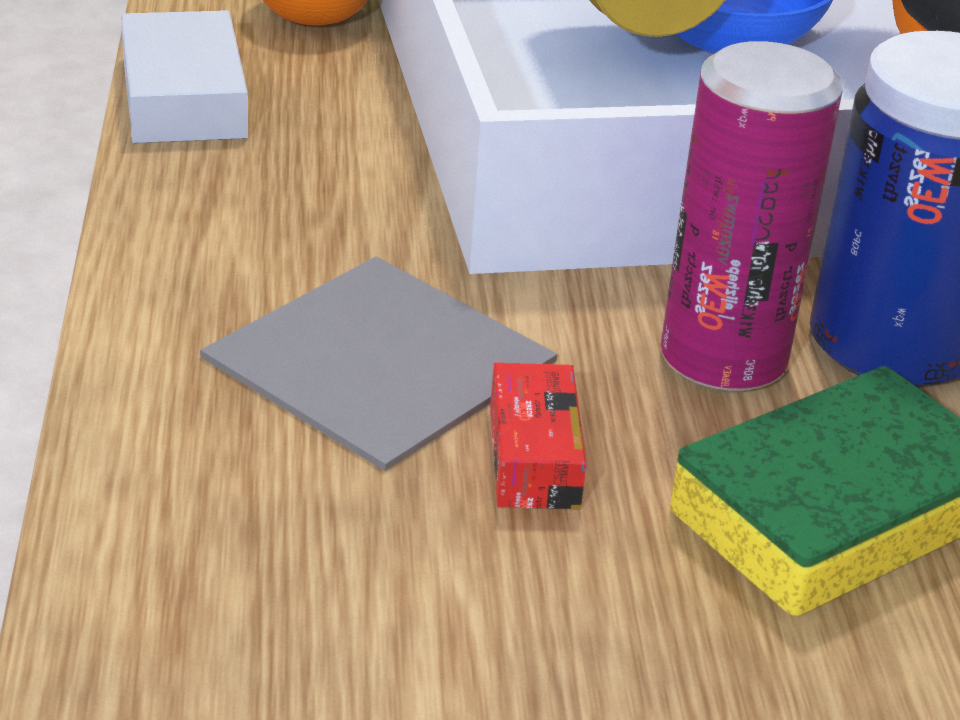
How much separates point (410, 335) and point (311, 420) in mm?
70

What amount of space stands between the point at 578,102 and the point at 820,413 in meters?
0.30

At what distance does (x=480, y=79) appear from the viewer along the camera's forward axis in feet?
2.59

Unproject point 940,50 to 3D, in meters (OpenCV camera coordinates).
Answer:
(0.179, -0.120, 0.713)

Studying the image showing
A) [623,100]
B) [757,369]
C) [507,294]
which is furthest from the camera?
[623,100]

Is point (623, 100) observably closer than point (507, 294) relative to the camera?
No

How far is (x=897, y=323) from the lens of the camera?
2.393 feet

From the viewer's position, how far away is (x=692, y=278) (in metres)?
0.72

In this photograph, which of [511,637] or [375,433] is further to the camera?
[375,433]

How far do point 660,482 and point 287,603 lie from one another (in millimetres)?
154

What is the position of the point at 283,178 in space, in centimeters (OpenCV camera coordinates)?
(-9.2, -8.5, 85.9)

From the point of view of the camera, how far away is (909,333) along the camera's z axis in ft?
2.40

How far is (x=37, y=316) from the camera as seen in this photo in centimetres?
191.8

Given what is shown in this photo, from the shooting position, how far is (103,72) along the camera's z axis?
2375 millimetres

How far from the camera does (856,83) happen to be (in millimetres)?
973

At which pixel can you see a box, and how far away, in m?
(537, 436), 0.673 m

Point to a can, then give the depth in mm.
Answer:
(748,213), 689 mm

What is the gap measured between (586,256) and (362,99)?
0.599 feet

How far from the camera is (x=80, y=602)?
2.032 feet
